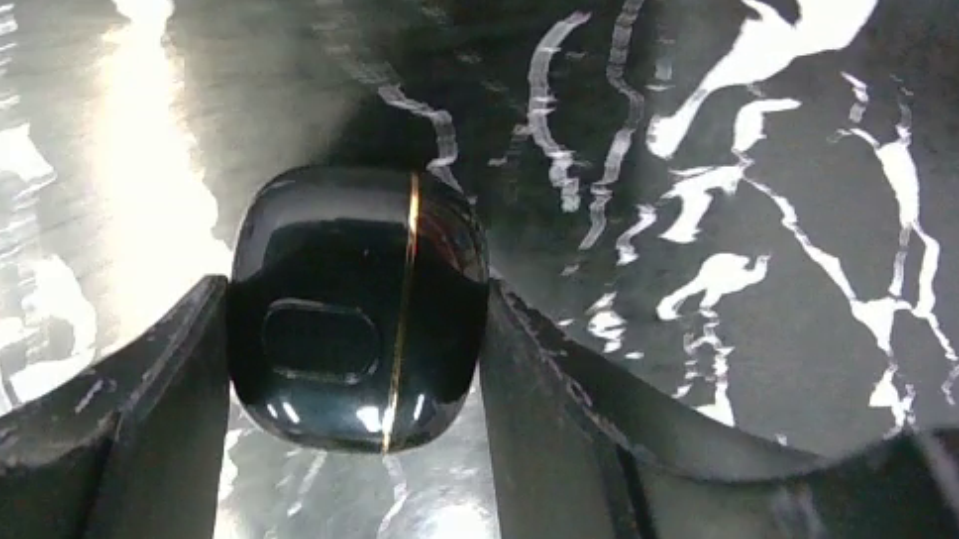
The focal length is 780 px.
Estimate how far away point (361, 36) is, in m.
0.157
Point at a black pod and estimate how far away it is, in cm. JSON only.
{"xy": [355, 302], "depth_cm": 12.6}
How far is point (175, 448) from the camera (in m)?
0.093
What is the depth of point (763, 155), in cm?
15.7
